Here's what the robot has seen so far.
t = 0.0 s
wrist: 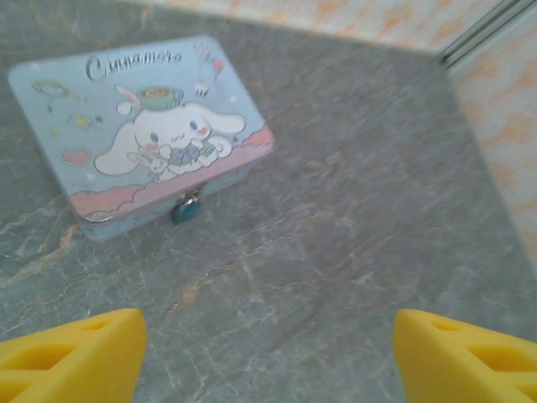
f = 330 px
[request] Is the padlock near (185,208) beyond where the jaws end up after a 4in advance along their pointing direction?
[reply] yes
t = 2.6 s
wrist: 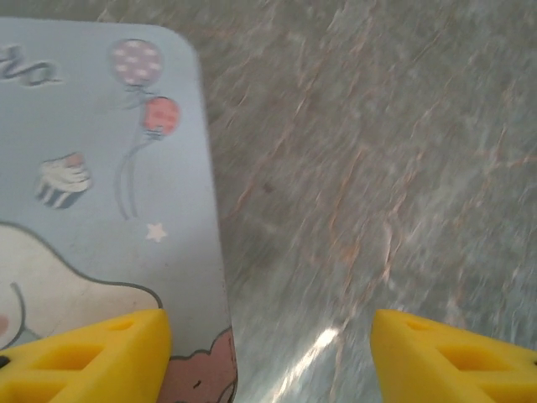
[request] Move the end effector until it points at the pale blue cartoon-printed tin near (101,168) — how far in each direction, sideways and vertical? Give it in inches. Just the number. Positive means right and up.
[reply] -2.0, 1.5
